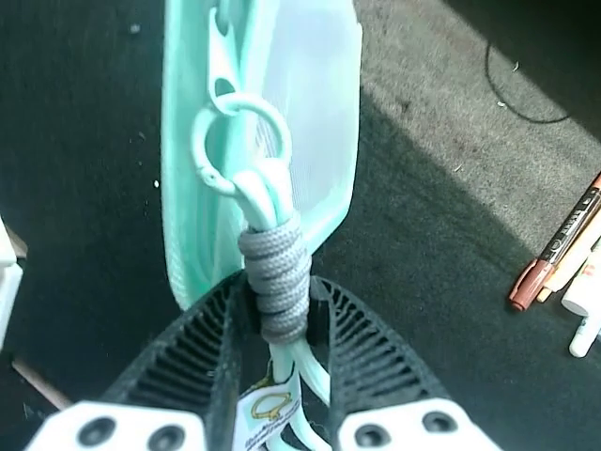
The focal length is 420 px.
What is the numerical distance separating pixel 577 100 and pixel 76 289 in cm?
41.4

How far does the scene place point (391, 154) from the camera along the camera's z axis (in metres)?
0.327

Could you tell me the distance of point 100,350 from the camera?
27.7cm

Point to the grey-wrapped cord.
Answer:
[275, 277]

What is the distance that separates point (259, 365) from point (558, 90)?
1.068 feet

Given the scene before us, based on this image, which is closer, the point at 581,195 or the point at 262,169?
the point at 262,169

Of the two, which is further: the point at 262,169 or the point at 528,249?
the point at 528,249

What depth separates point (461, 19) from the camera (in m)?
0.359

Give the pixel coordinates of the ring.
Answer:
(199, 141)

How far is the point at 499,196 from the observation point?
331 mm

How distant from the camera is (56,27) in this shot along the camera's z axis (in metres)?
0.316

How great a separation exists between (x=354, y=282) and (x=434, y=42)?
210 mm

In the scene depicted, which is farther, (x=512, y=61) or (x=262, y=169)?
(x=512, y=61)

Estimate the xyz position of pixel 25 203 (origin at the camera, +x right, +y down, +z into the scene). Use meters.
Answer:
(-0.195, -0.015, 0.288)

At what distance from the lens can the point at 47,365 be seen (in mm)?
272

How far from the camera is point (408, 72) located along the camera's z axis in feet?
1.125

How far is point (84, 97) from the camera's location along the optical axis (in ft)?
1.014

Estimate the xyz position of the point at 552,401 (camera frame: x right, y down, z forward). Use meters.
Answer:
(0.174, 0.127, 0.308)

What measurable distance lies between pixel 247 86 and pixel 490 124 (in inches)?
10.63

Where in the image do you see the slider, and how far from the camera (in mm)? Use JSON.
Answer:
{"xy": [219, 52], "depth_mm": 124}
